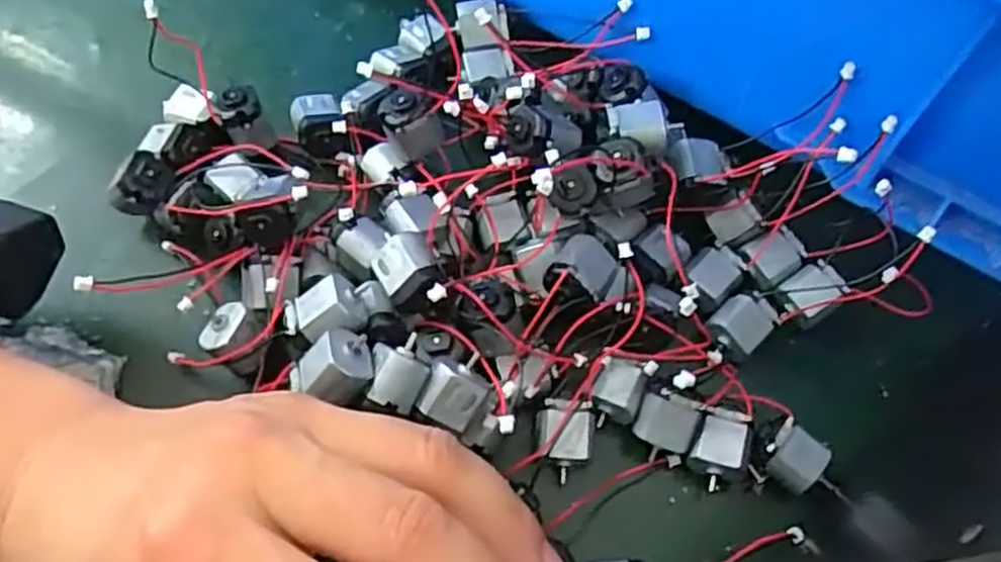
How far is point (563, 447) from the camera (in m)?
0.25
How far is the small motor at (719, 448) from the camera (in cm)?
26.1
